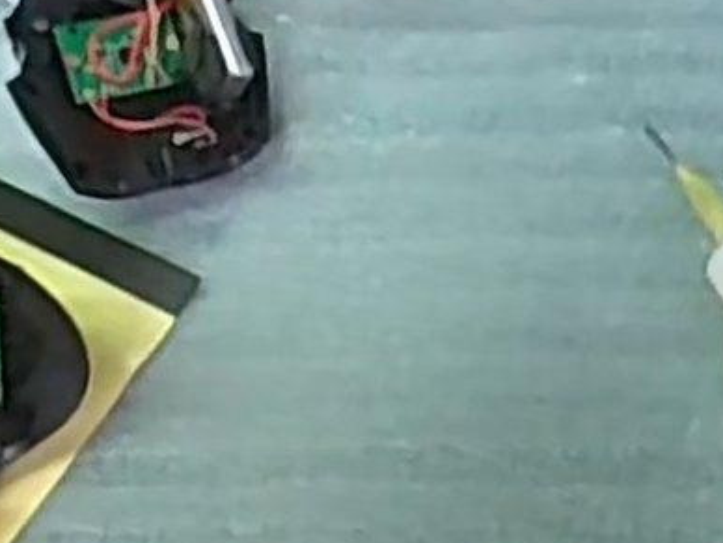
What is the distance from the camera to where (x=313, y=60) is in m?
0.354

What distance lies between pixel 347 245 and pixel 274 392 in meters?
0.038

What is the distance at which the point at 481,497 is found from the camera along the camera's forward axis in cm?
29.0

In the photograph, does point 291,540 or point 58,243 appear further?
point 58,243

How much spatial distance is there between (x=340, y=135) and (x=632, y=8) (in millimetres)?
77

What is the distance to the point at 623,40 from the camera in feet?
1.137

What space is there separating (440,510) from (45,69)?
0.429ft

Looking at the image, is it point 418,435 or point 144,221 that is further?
point 144,221

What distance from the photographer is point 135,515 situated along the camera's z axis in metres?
0.301

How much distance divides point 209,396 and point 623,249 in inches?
3.62

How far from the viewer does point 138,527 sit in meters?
0.299

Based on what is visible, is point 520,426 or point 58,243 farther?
point 58,243

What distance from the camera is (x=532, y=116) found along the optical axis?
1.111ft

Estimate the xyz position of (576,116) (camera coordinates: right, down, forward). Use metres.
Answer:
(0.049, -0.035, 0.337)

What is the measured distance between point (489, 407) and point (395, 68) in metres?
0.093

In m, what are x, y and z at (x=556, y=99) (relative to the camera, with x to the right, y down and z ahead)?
(0.045, -0.039, 0.341)

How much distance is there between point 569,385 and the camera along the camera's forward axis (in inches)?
11.85

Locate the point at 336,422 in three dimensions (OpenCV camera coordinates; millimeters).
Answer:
(-5, 30, 302)

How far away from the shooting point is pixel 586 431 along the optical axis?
0.970 ft

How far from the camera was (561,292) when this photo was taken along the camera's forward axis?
0.313m

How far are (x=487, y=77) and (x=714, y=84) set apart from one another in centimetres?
5.3
